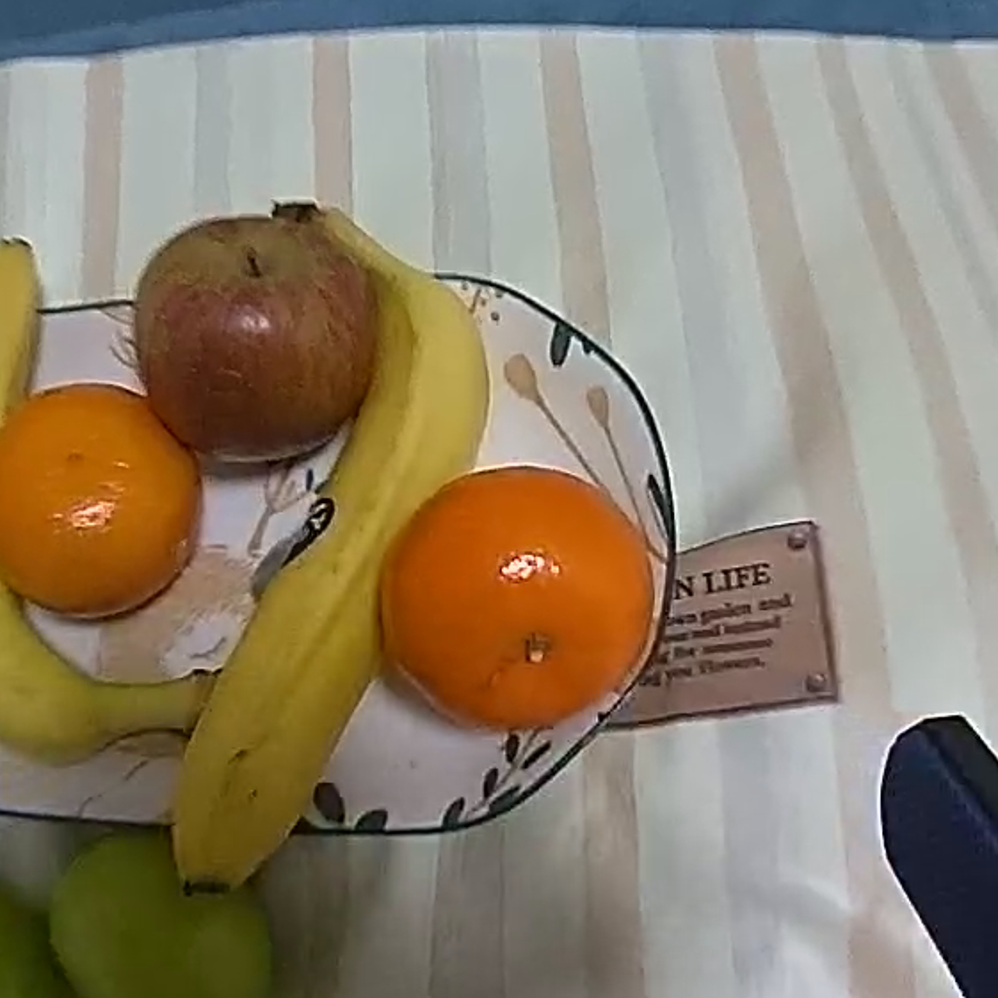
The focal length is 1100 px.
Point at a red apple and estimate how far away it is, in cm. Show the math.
Position in the image: (257, 322)
Edge pixels: (235, 218), (280, 458)
Size in pixels = √((280 − 235)² + (458 − 218)²) = 244 px
Physical size ≈ 6.1 cm
Depth = focal length × physical size ÷ size in pixels = 1100 × 6.1 ÷ 244 = 27.5 cm
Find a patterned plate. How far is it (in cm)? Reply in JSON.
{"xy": [563, 402], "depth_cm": 29.1}
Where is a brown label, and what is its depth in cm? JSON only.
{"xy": [751, 644], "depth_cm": 25.4}
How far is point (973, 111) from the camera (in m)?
0.333
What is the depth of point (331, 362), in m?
0.267
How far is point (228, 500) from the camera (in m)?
0.309
